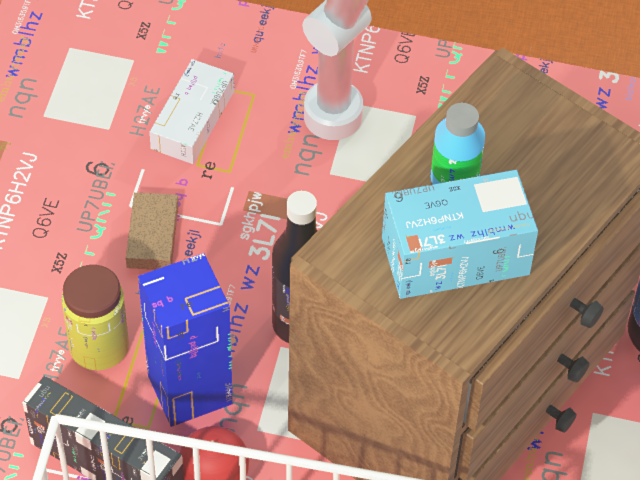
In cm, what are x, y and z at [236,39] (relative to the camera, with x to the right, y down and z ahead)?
(-10.1, -24.3, 250.3)

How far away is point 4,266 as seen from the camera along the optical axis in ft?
7.60

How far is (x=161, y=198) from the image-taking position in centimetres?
234.5

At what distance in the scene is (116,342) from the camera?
220.7cm

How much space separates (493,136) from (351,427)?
12.99 inches

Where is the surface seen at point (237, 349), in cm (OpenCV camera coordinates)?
(-9.0, 12.0, 226.2)

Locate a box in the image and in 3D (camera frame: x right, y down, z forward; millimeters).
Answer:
(152,231), at (-188, -10, 2319)

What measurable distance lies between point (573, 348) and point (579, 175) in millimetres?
202

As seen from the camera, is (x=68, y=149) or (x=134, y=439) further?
(x=68, y=149)

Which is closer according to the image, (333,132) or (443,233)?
(443,233)

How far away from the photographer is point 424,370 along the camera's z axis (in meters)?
1.90

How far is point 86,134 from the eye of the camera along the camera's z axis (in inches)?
95.27

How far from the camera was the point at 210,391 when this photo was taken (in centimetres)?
218.0

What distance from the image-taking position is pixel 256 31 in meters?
2.51

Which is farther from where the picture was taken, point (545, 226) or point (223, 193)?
point (223, 193)

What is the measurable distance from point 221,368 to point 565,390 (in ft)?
1.20

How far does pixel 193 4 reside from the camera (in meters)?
2.53

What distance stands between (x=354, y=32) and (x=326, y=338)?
17.10 inches
